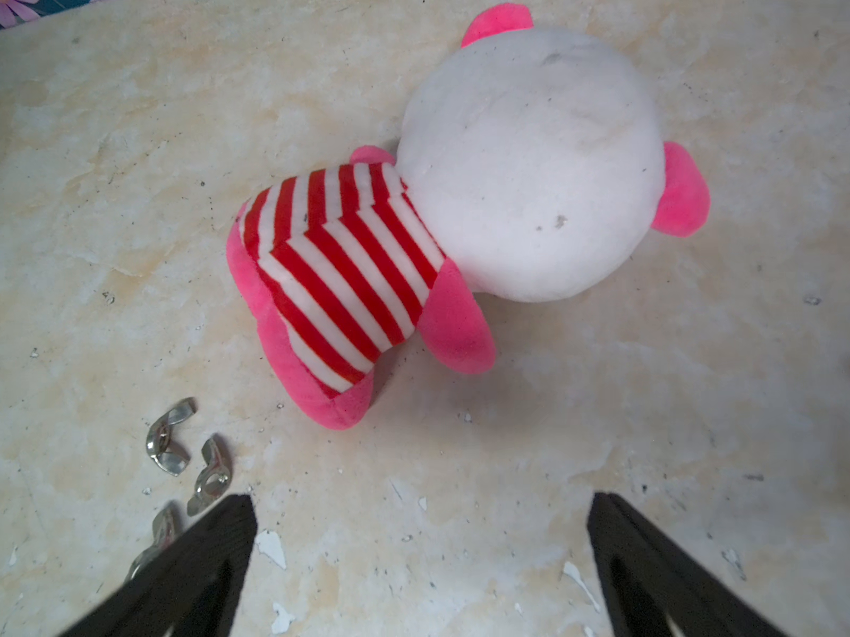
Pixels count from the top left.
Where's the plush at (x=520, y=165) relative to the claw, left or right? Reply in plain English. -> From the hand's current position, the plush at (x=520, y=165) is to the right.
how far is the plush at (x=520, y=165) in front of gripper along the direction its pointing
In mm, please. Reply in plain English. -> Ignoring sideways offset, the plush at (x=520, y=165) is ahead of the fingertips along the gripper's axis by 69 millimetres.
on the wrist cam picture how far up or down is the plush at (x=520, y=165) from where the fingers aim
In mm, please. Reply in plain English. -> The gripper's vertical error to the plush at (x=520, y=165), expressed in its own frame, is 75 millimetres up.
